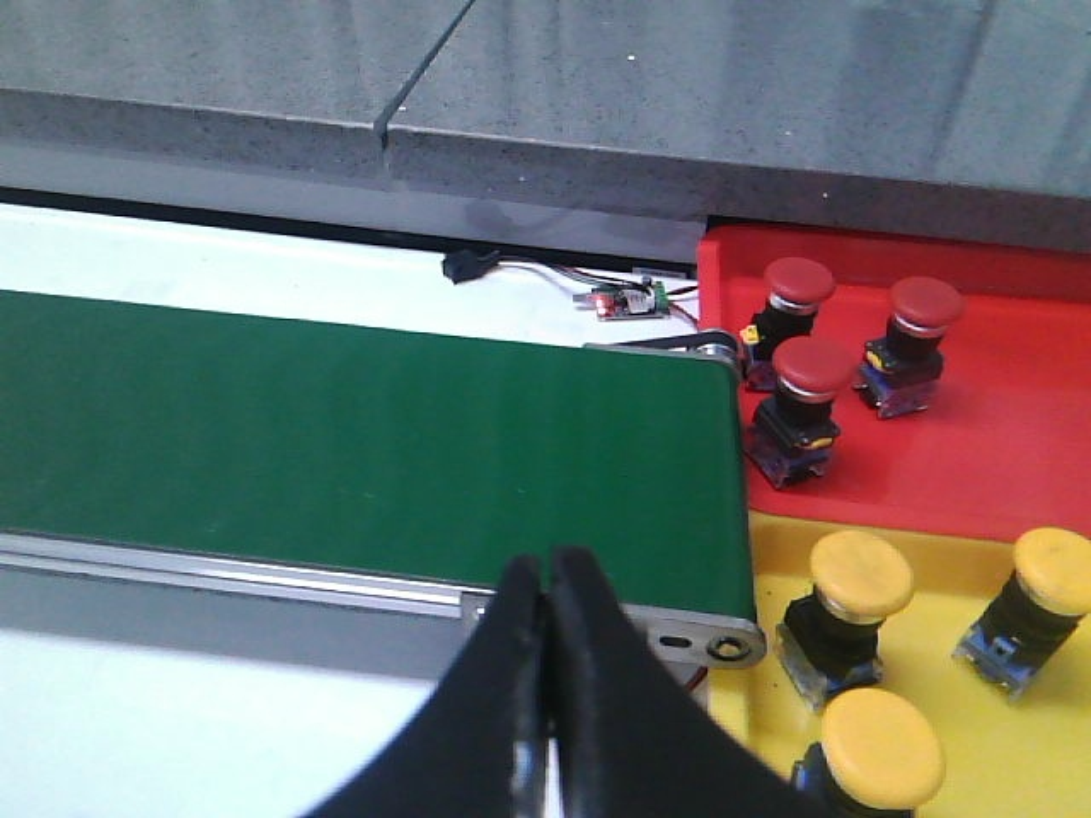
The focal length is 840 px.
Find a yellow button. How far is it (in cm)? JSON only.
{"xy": [880, 745], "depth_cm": 26.3}
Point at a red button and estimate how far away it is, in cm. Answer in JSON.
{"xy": [796, 280], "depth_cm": 45.3}
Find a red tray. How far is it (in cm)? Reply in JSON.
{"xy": [991, 464], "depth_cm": 45.7}
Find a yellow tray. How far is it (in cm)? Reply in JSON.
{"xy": [1016, 757], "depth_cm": 34.1}
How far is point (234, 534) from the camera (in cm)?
33.0
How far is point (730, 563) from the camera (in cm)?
32.6
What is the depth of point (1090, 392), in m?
0.502
